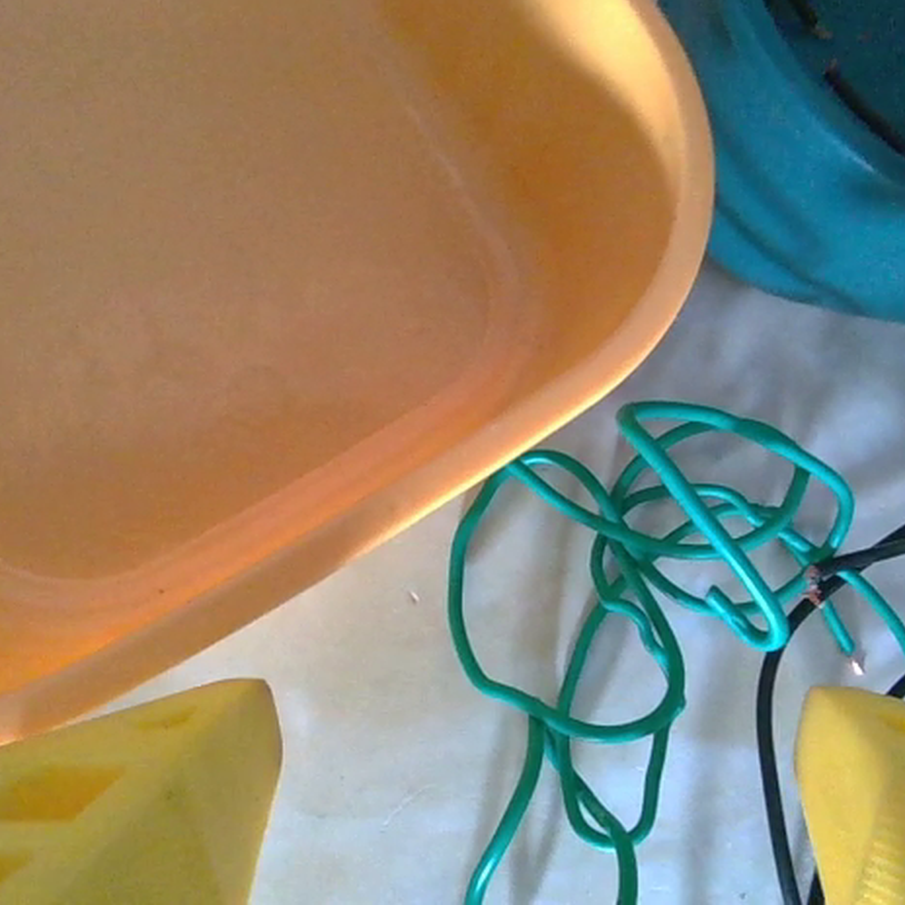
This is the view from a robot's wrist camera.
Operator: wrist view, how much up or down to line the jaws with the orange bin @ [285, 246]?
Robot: 4 cm up
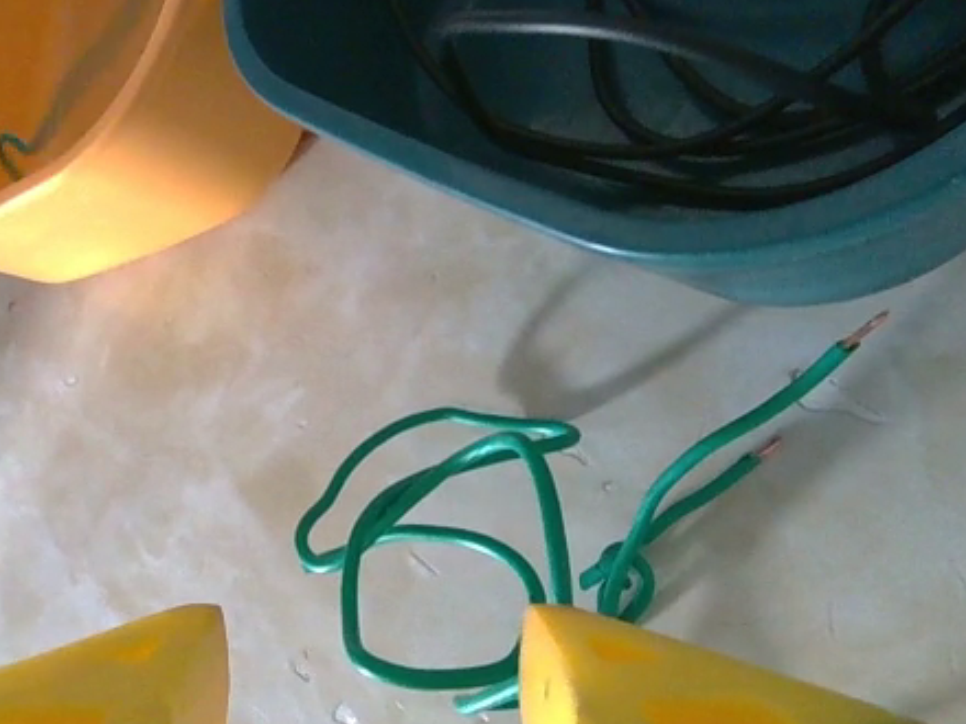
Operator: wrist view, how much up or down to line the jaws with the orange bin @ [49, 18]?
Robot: 3 cm up
